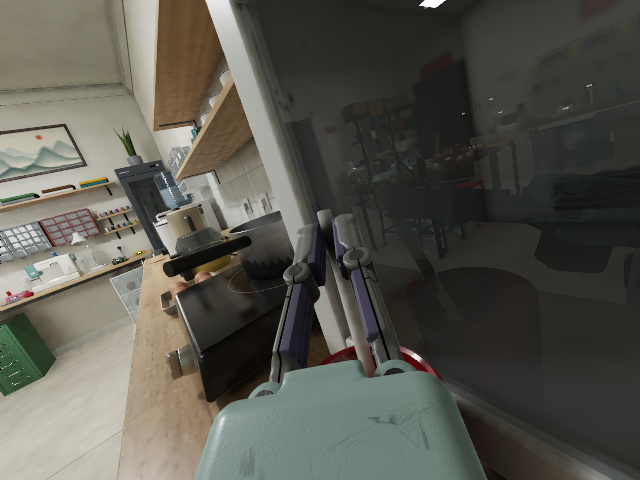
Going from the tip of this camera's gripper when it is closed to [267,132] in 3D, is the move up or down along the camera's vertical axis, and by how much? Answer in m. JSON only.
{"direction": "up", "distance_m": 0.086}

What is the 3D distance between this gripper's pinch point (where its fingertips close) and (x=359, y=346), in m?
0.06

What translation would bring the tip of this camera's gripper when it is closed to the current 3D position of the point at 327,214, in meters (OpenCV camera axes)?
(-0.001, -0.018, 0.011)

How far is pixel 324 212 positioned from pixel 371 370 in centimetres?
9.0

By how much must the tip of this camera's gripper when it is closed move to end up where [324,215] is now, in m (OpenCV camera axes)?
(-0.003, -0.017, 0.010)

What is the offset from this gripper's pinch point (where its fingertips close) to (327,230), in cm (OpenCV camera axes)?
(-0.1, -0.9, 1.0)

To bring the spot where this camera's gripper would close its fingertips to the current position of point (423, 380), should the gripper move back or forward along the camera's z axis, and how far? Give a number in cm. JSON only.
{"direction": "back", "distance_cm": 7.9}

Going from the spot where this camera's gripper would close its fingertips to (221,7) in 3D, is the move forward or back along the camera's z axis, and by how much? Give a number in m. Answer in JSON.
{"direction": "forward", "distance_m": 0.047}

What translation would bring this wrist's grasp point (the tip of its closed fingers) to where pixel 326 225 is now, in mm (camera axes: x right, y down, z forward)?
(-1, -12, 10)

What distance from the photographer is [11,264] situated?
2.67 metres

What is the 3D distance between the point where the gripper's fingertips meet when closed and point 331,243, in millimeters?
10

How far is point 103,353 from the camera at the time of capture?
2589mm

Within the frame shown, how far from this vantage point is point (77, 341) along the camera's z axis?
298.2 cm

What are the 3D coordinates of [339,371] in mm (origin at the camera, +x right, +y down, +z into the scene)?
(5, 31, 60)

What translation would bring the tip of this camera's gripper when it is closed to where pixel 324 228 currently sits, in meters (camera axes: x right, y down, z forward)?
(-0.003, -0.010, 0.011)

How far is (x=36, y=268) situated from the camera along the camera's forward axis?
8.242 ft

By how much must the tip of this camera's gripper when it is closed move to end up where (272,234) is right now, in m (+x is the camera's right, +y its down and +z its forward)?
(-0.076, -0.012, 0.247)

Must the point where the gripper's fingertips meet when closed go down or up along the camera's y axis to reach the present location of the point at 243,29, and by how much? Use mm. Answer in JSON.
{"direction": "up", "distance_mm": 146}
